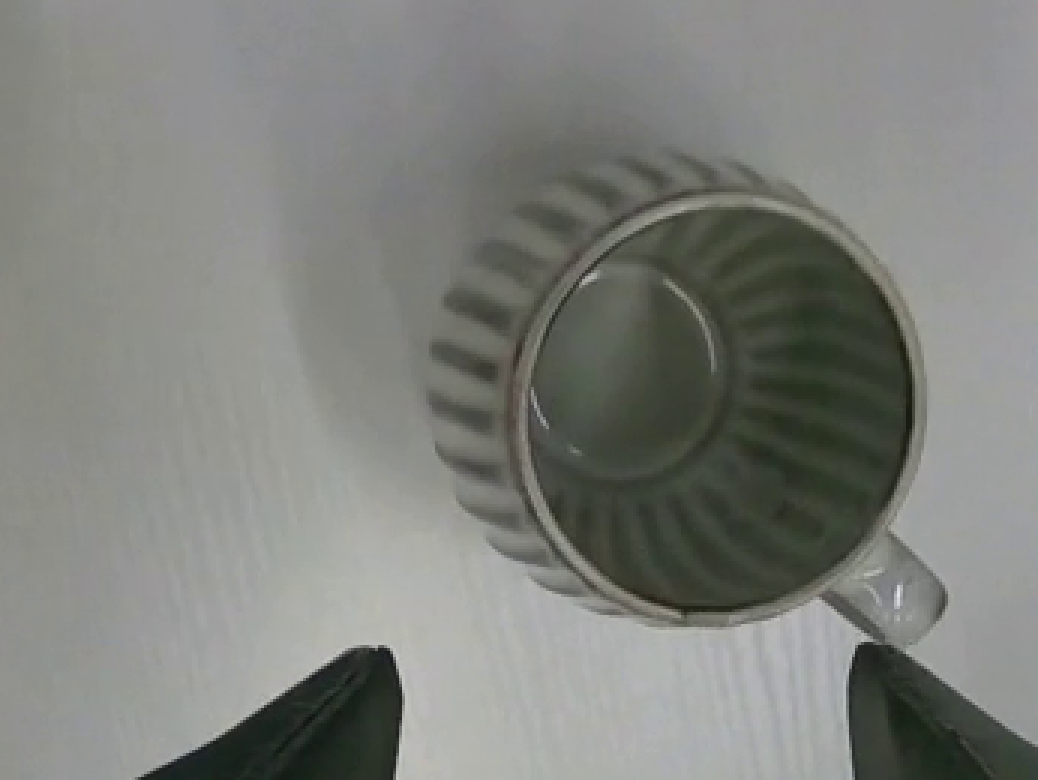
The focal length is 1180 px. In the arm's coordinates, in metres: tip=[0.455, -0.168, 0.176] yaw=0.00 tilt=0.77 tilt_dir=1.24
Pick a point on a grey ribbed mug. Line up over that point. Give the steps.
Grey ribbed mug: at (679, 367)
Going straight down, the gripper lands at: (443, 515)
Error right in the image: about 0.061 m
Error up in the image: about 0.036 m
Image right, in the arm's axes = (cos(yaw), sin(yaw)) = (cos(0.00), sin(0.00)) = (1.000, 0.000)
Image up, in the arm's axes = (-sin(yaw), cos(yaw)) = (0.000, 1.000)
Move = error right * image right + error up * image up = 0.061 * (1.000, 0.000) + 0.036 * (0.000, 1.000) = (0.061, 0.036) m
Goal = tip + move = (0.455, -0.168) + (0.061, 0.036) = (0.516, -0.132) m
Length of the move = sqrt(0.061^2 + 0.036^2) = 0.071 m
Lined up before moving (within 0.02 m)? 0.071 >= 0.02, so no
